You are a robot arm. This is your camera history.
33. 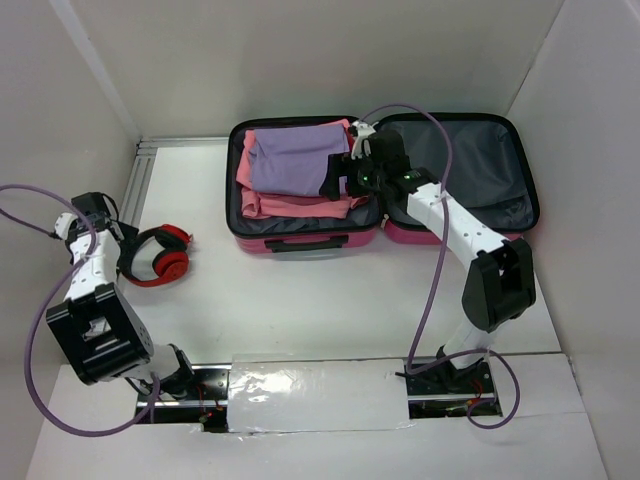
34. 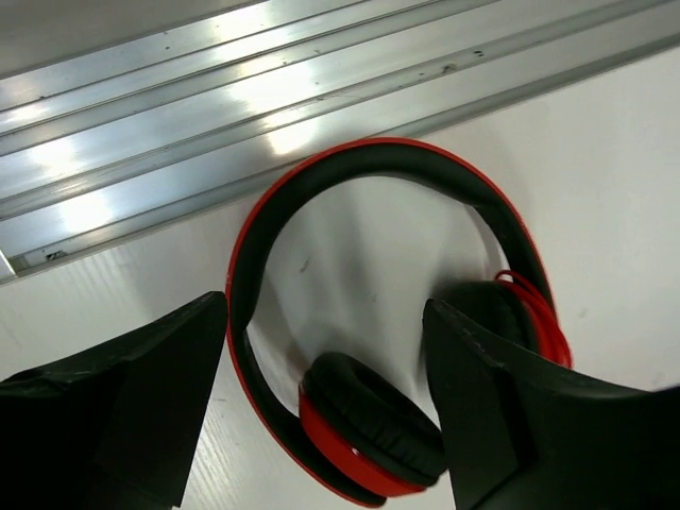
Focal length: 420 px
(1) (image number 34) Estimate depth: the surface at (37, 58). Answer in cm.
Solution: About 20.1 cm
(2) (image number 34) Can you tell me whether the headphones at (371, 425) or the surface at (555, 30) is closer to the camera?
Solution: The headphones at (371, 425)
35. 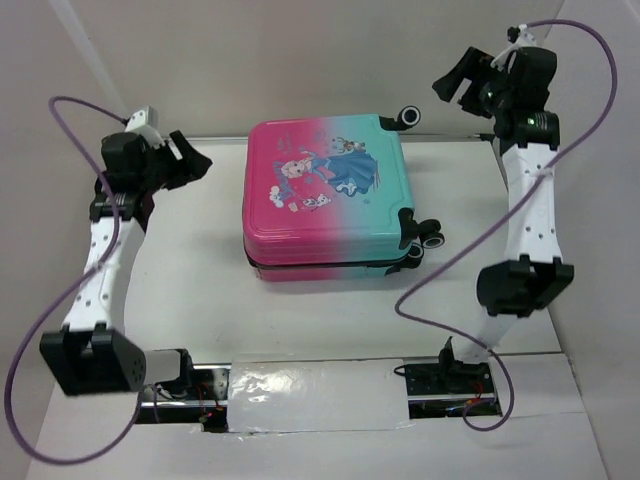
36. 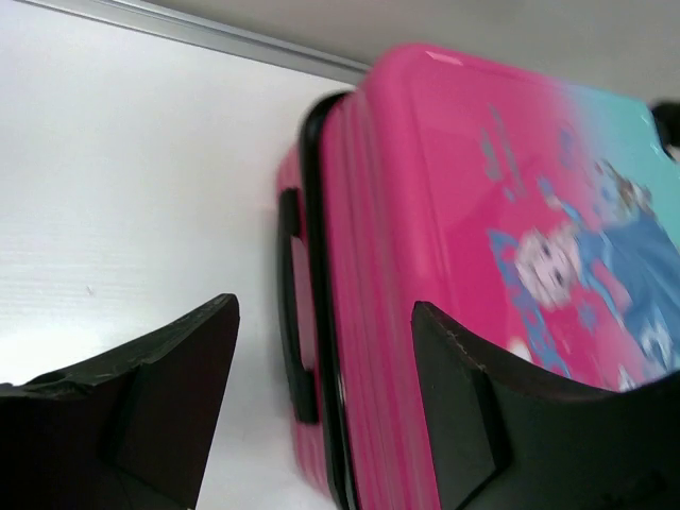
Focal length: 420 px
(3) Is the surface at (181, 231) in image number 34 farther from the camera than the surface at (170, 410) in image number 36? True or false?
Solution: True
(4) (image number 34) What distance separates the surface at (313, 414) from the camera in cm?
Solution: About 19.8 cm
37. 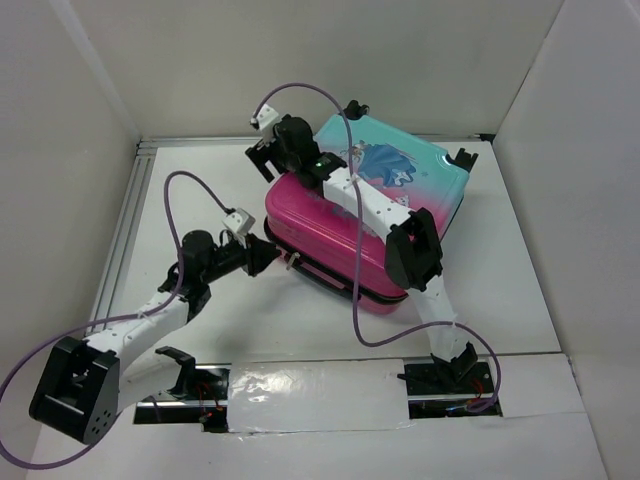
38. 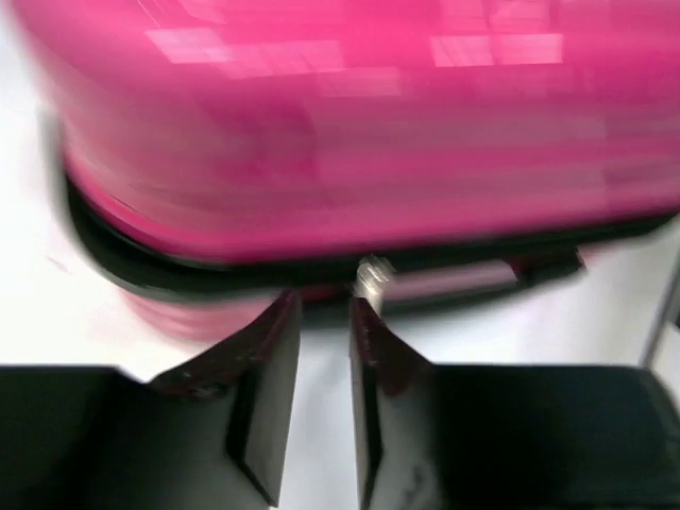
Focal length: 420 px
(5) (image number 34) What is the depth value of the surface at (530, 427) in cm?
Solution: About 6.6 cm
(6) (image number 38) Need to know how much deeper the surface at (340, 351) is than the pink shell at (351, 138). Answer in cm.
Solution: About 15.7 cm
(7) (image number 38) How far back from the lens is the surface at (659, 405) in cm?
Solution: About 3.3 cm
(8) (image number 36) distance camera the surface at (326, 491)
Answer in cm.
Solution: About 32.5 cm
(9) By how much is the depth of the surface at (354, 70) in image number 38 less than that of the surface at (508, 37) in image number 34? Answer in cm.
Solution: 11.7 cm
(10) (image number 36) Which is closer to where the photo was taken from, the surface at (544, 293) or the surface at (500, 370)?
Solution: The surface at (500, 370)
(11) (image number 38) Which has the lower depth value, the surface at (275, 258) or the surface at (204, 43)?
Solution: The surface at (204, 43)
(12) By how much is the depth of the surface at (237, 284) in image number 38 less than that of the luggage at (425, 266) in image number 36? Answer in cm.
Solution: 7.8 cm
